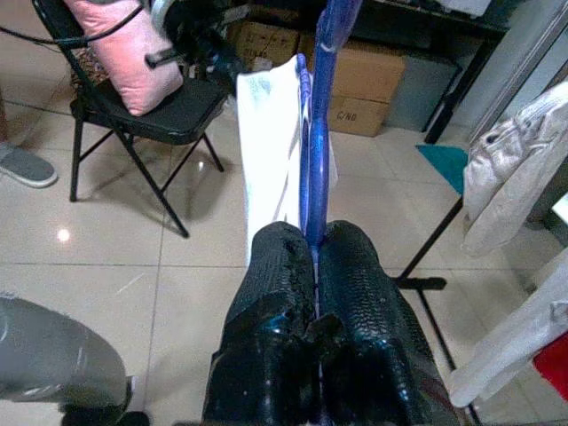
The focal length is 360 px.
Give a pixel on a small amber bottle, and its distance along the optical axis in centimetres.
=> I can't answer that: there isn't a small amber bottle in the photo.
Estimate depth: point 393,295.
=> Looks like 6.8 cm.
